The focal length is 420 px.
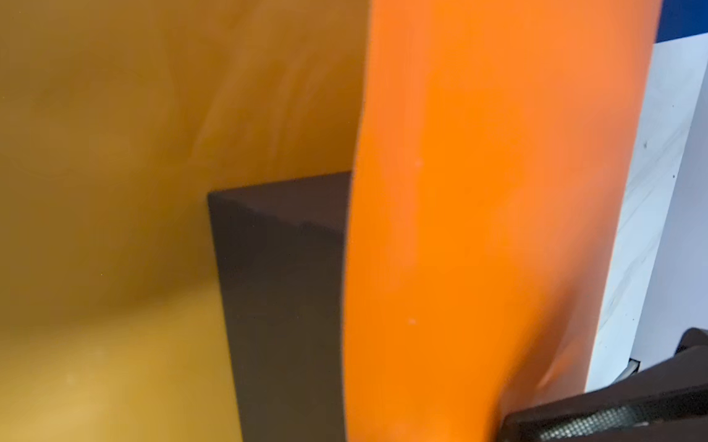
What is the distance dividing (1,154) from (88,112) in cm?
1.9

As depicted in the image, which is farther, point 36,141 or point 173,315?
point 173,315

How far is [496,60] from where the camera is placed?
2.73 inches

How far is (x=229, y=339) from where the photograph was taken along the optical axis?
14.0 centimetres

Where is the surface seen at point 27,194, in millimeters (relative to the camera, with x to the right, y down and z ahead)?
(-73, -5, 104)

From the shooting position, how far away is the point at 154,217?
122 millimetres

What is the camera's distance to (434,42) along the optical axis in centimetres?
6.2

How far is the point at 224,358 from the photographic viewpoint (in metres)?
0.142

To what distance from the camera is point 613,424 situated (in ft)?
0.375

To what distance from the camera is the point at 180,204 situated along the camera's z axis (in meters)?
0.125

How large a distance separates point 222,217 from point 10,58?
5.3 centimetres

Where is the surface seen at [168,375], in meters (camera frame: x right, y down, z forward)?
(-0.056, 0.045, 0.131)

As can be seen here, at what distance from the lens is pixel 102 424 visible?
4.74 inches

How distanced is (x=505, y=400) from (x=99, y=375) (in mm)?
116

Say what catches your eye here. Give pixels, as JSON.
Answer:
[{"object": "gift box", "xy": [283, 360]}]

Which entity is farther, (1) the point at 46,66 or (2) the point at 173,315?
(2) the point at 173,315

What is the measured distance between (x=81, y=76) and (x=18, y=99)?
1.3cm

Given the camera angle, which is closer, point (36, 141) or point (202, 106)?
point (36, 141)
